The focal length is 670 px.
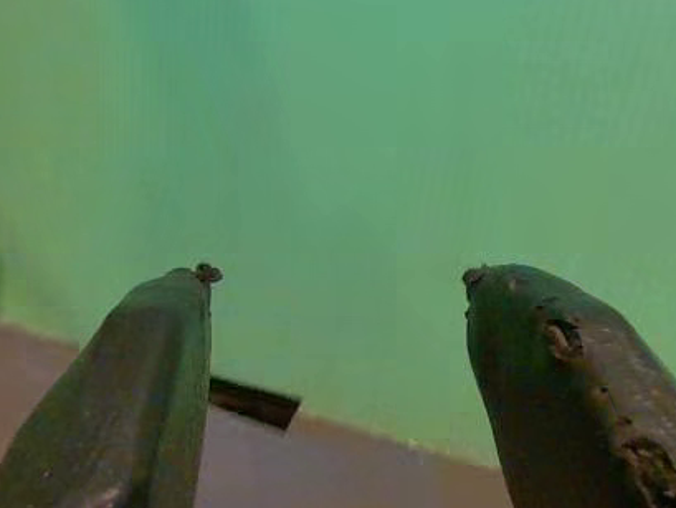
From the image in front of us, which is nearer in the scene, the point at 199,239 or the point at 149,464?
the point at 149,464

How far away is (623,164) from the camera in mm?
196

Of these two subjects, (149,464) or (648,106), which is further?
(648,106)

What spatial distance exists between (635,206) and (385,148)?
0.246 feet

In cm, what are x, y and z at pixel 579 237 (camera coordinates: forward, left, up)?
(20.8, -7.3, 0.5)

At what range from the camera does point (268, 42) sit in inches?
7.88

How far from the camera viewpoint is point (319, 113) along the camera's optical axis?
207 millimetres

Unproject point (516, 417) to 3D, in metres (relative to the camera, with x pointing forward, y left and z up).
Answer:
(0.085, -0.022, -0.020)

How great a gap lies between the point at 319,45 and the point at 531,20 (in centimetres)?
6.0

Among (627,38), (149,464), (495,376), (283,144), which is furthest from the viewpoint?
(283,144)

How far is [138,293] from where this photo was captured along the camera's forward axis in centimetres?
8.3

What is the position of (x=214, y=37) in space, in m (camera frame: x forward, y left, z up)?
(0.203, 0.039, 0.068)

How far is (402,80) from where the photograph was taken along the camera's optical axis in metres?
0.198

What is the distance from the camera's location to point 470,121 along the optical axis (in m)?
0.199

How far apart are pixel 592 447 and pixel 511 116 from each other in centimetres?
14.4

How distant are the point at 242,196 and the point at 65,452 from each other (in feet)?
0.559

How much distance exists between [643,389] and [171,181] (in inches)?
7.43

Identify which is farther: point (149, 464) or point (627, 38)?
point (627, 38)

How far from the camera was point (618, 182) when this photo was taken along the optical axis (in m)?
0.198

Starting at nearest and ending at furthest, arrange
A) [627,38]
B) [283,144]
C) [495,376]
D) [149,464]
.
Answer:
[149,464] < [495,376] < [627,38] < [283,144]

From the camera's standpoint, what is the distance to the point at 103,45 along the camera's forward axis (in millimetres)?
212

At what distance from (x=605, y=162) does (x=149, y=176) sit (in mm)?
148

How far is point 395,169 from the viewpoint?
0.690ft
